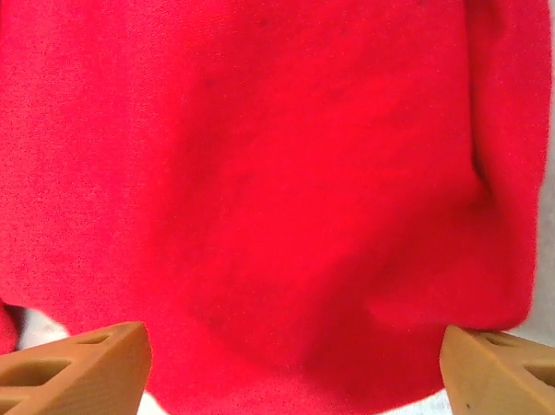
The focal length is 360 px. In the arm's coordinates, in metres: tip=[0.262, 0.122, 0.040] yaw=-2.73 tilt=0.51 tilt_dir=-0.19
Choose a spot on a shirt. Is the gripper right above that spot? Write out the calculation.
Shirt: pixel (277, 193)
Going straight down, the gripper lands at: (313, 319)
Gap right in the image ≈ -0.014 m
Gap up in the image ≈ 0.035 m
Image right, in the arm's axes = (cos(yaw), sin(yaw)) = (cos(-2.73), sin(-2.73)) = (-0.916, -0.400)
Image up, in the arm's axes = (-sin(yaw), cos(yaw)) = (0.400, -0.916)
Move = gap right × image right + gap up × image up = -0.014 × (-0.916, -0.400) + 0.035 × (0.400, -0.916) = (0.027, -0.026) m
Goal = tip + move = (0.262, 0.122) + (0.027, -0.026) = (0.289, 0.096) m
Length of the move = √(0.027² + (-0.026)²) = 0.037 m
Lined up (within 0.02 m)? 0.037 ≥ 0.02, so no
